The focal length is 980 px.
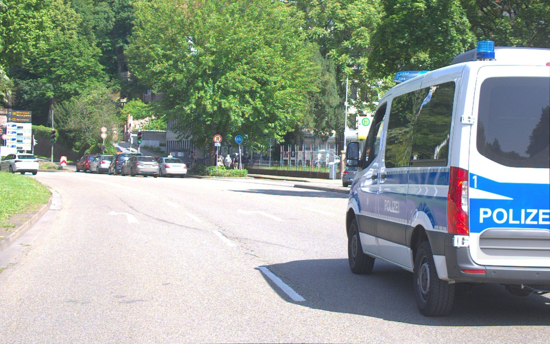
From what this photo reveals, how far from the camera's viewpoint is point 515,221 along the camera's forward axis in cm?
816

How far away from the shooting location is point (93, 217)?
22.8 meters

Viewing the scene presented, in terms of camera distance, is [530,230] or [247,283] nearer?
[530,230]

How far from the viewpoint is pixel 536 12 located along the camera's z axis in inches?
1290

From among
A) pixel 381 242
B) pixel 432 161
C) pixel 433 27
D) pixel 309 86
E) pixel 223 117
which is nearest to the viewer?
pixel 432 161

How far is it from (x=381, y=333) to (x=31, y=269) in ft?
19.6

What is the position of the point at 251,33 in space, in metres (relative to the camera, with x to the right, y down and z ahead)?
(-1.53, -9.34, 68.19)

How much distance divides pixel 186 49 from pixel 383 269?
62770 mm

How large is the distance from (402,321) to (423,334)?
0.61m

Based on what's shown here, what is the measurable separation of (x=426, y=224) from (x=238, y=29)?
60.2m

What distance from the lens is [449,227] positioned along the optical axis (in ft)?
27.9

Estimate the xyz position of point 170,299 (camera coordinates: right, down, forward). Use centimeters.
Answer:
(-106, 135, 1014)

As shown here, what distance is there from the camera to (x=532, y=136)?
858 cm

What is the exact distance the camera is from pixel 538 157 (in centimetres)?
858

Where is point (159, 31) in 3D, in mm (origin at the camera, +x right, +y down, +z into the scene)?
(-8508, -10162, 73500)

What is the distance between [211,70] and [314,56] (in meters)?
8.17

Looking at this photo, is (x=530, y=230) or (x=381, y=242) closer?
(x=530, y=230)

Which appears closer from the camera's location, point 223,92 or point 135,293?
point 135,293

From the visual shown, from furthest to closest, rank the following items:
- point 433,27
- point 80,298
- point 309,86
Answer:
point 309,86, point 433,27, point 80,298

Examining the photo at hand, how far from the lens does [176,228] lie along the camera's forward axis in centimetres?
1947

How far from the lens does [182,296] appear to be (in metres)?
10.5

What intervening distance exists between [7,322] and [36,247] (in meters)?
6.99

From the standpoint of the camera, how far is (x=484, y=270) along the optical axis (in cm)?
799
